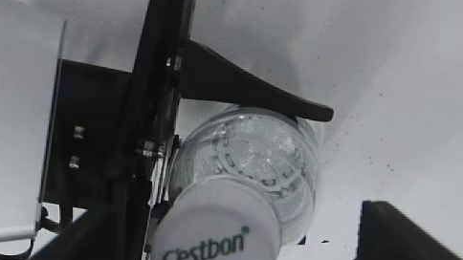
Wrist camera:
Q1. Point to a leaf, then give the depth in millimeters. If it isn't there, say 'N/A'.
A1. N/A

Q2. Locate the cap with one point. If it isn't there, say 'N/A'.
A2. x=217, y=259

